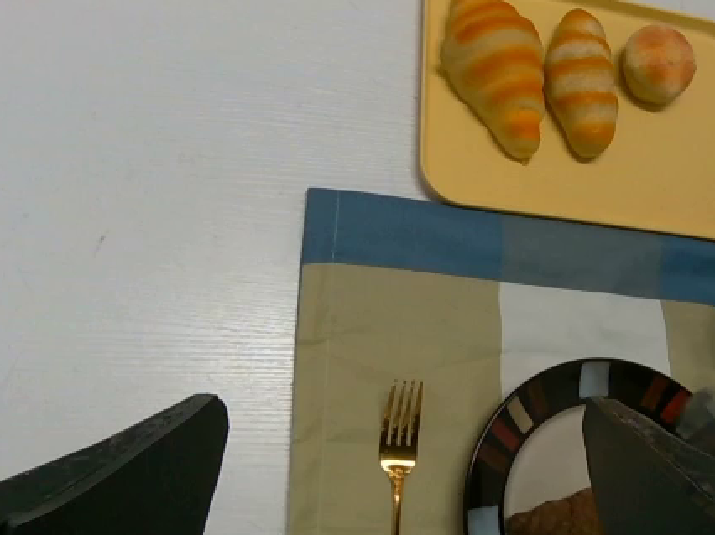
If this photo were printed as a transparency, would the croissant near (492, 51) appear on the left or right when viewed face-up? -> right
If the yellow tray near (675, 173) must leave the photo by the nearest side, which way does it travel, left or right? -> right
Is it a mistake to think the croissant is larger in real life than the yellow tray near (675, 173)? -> yes
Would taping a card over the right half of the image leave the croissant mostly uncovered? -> no
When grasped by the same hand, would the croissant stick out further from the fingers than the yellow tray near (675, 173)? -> no
